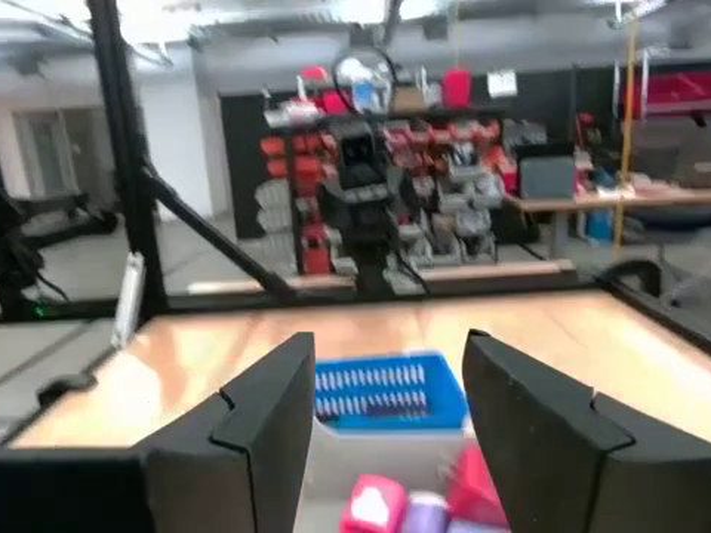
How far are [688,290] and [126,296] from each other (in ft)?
10.980

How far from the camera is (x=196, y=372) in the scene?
1.831 feet

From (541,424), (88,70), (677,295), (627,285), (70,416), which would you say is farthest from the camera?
(88,70)

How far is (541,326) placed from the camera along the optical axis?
2.048 ft

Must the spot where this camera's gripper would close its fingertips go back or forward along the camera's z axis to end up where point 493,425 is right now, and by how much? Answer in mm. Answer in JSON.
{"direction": "back", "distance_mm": 21}

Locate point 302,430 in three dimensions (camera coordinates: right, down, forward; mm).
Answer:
(-10, 30, 87)

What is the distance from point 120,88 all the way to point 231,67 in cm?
432.5

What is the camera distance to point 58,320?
2.496 feet

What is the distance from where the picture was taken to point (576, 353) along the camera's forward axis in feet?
1.786

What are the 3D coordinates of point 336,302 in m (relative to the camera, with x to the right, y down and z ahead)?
(-0.030, 0.056, 0.745)

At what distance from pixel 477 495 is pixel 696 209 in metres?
3.113

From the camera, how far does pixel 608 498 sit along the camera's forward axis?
0.187 ft

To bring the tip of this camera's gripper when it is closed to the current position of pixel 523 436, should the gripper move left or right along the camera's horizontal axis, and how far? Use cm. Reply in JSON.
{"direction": "right", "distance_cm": 2.0}

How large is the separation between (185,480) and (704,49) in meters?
5.996

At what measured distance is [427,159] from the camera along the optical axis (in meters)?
2.232

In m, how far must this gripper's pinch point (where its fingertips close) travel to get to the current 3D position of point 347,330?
0.546

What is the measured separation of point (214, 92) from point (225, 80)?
16.3 centimetres

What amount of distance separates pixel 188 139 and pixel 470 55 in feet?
9.405

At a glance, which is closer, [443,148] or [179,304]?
[179,304]

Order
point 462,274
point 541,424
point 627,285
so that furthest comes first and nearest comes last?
point 462,274 > point 627,285 > point 541,424

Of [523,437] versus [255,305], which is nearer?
[523,437]

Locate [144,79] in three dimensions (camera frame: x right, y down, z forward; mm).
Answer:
(-2055, -1823, 4561)

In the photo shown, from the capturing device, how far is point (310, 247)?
9.063 feet

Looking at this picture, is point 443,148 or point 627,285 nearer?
point 627,285

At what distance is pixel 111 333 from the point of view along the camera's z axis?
675 mm

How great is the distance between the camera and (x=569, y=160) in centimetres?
217.4

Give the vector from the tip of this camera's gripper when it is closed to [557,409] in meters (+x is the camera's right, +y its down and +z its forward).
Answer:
(0.022, 0.001, -0.041)
